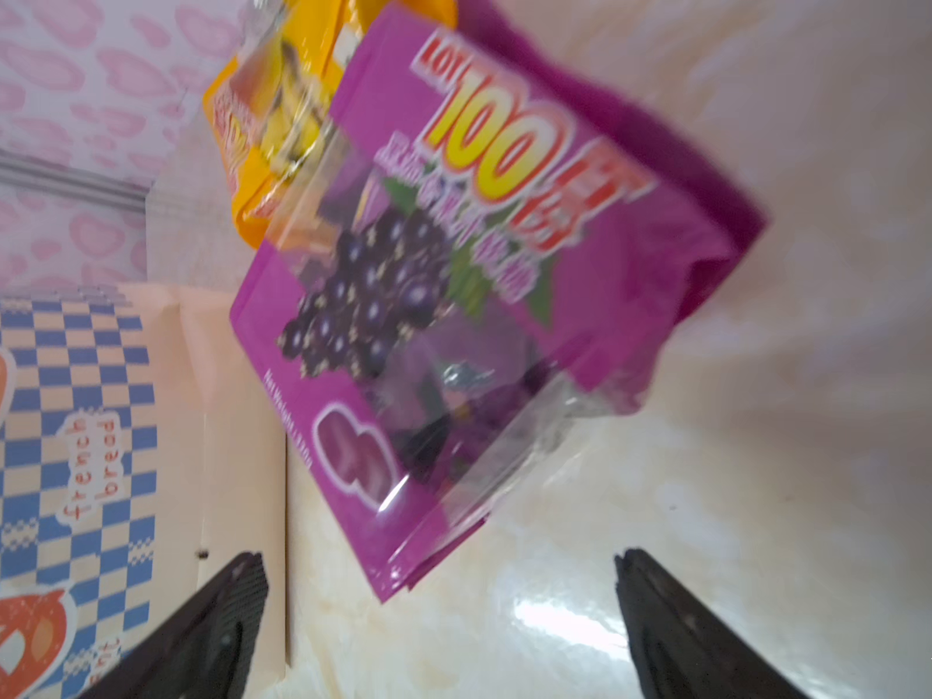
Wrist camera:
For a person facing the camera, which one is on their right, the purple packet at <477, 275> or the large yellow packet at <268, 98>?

the large yellow packet

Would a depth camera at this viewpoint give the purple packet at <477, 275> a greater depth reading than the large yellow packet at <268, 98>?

no

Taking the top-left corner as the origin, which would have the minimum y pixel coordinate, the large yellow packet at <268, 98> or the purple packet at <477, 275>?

the large yellow packet

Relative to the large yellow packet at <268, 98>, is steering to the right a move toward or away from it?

away from

